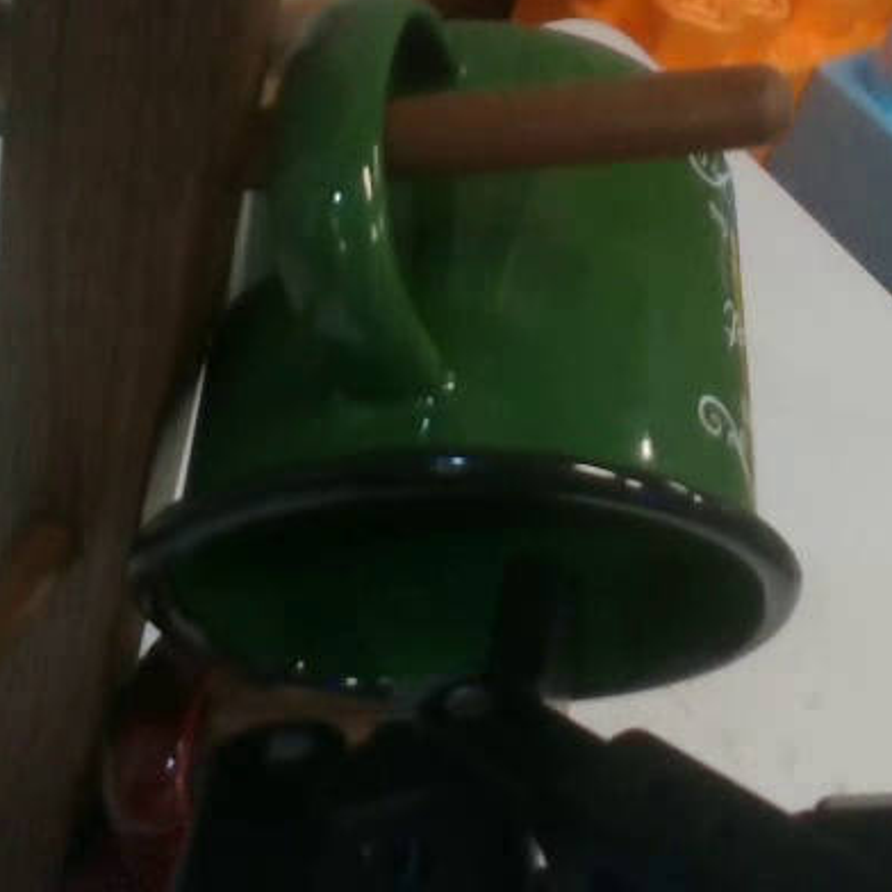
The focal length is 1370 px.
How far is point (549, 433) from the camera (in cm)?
16.2
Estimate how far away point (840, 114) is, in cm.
93.2
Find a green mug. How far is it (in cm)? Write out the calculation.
Location: (478, 374)
Opposite edges: (238, 300), (750, 461)
Span in the image = √((750 − 238)² + (461 − 300)²) = 537 px
Physical span ≈ 7.1 cm
Distance = focal length × physical span ÷ span in the image = 1370 × 7.1 ÷ 537 = 18.1 cm
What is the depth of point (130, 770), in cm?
22.9
